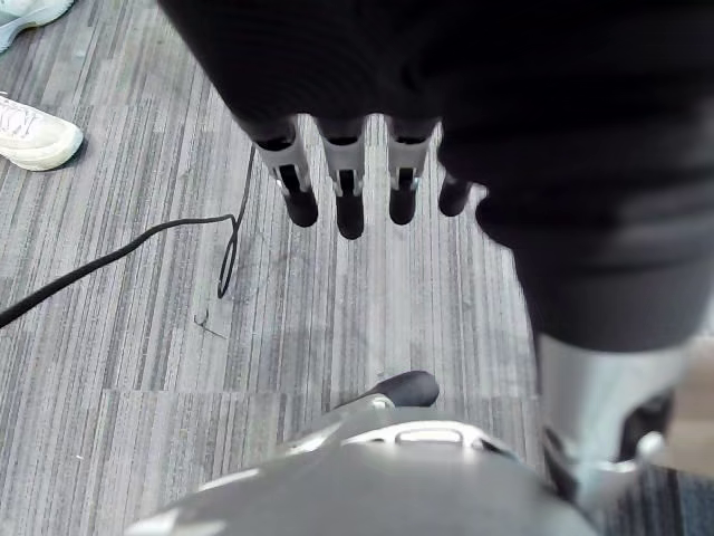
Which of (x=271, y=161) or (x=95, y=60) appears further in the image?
(x=95, y=60)

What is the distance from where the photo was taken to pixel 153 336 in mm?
601

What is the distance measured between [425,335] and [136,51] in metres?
0.907

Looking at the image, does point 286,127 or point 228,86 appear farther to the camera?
point 286,127

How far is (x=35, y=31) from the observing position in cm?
80.6

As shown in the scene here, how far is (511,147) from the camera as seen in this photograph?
5.4 cm

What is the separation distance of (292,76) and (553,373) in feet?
0.258

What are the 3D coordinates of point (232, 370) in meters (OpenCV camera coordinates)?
(-0.232, 0.159, 0.586)

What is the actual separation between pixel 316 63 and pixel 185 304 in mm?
644

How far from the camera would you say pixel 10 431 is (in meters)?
0.560

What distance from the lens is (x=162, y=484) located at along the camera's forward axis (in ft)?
1.777

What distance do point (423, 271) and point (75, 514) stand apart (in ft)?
2.274

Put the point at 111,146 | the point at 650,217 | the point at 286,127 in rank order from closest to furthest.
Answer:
the point at 650,217
the point at 286,127
the point at 111,146

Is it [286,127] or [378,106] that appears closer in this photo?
[378,106]

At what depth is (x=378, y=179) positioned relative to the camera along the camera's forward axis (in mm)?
684

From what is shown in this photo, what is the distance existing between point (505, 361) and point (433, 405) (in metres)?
0.150

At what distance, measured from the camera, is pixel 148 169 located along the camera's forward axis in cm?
69.5

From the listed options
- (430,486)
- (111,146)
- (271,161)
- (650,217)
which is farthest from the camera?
(111,146)

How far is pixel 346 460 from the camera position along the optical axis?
8.6 centimetres

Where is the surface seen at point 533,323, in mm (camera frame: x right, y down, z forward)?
(33, 9, 66)

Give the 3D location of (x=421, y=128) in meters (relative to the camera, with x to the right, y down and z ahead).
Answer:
(0.018, -0.049, 0.111)

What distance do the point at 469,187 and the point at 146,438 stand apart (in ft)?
2.142

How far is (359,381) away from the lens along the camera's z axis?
0.583 meters
